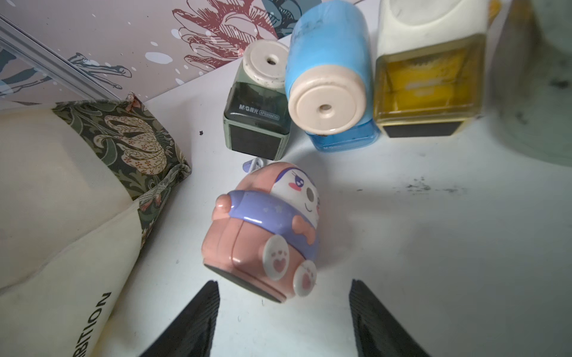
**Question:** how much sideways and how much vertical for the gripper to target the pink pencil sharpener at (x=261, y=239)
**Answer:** 1.3 centimetres left, 1.5 centimetres up.

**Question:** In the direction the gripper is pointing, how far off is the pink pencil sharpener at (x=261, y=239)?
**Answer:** 1.5 centimetres.

